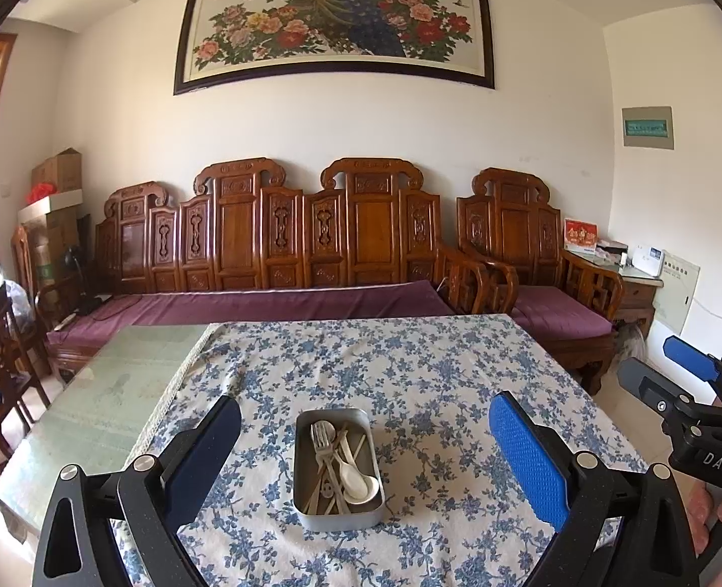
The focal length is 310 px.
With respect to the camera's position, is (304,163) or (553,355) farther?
(304,163)

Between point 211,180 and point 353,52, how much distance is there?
1.025 metres

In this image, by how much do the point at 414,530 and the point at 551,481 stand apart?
1.262ft

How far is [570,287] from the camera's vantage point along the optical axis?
1.488 metres

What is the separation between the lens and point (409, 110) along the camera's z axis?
56.14 inches

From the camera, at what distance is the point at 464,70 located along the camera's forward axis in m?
1.326

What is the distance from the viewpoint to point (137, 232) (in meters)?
1.460

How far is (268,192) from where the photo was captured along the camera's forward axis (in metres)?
1.482

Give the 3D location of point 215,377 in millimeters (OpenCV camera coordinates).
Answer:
(-345, 196, 656)

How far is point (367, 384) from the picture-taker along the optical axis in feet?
2.157

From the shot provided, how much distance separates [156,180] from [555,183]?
2.397 m

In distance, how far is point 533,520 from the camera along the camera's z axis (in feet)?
1.030

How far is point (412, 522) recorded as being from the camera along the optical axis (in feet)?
1.135

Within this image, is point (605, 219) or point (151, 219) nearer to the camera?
point (151, 219)

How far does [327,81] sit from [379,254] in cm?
98.3

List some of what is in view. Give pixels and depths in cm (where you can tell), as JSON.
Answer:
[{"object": "blue-flowered tablecloth", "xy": [417, 370], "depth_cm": 70.2}, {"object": "framed peacock painting", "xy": [336, 22]}, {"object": "table", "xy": [100, 395]}, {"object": "metal tray", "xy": [337, 514]}, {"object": "carved wooden sofa", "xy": [276, 239], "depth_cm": 152.2}, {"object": "metal fork", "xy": [322, 438], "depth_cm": 47.6}]

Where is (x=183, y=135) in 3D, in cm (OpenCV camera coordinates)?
(-99.7, -90.0, 136.9)

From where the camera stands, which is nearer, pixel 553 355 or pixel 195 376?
pixel 195 376
